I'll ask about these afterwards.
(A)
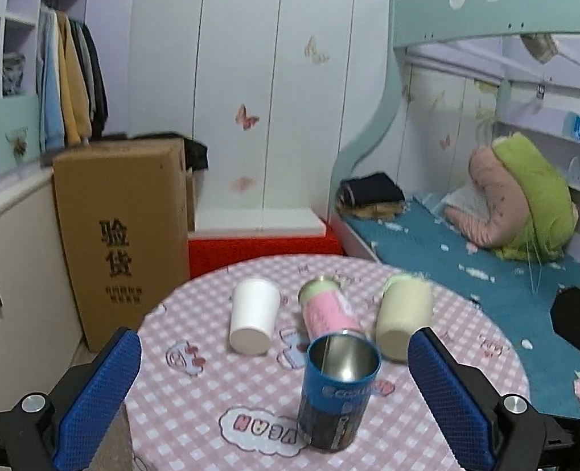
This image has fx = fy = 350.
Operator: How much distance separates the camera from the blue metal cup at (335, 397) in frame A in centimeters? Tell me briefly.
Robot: About 27.1 cm.
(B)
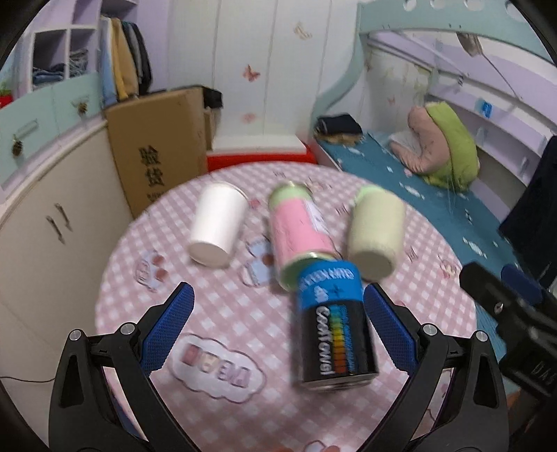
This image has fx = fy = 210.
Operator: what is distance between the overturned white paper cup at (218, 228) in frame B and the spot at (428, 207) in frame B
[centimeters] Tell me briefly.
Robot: The distance is about 111.5 cm.
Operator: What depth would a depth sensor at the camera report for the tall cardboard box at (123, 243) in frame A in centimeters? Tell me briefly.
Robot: The camera is 112.7 cm from the tall cardboard box at (123, 243) in frame A.
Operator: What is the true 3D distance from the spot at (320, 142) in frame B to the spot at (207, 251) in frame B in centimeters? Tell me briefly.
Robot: That's roughly 142.6 cm.
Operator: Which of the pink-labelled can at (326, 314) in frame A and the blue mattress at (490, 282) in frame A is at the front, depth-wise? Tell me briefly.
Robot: The pink-labelled can is closer.
